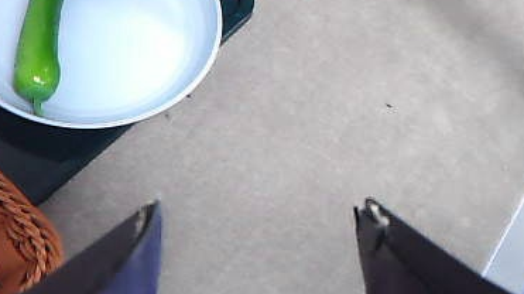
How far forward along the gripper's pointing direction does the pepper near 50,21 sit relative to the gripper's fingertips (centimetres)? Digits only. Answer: 35.3
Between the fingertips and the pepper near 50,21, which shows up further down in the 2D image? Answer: the fingertips
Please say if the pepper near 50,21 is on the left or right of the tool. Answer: left
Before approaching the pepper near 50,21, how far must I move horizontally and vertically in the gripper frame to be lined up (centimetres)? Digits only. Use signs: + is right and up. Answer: -15.8, -4.6
